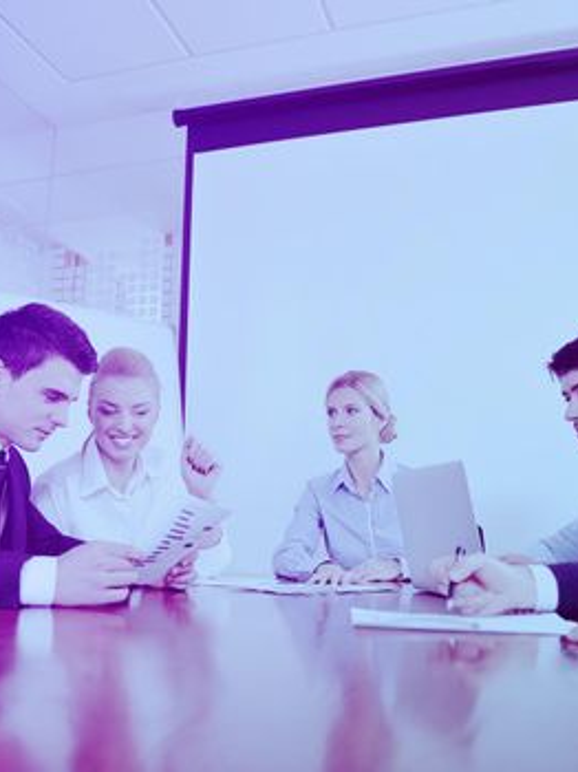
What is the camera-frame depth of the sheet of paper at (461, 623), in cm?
86.0
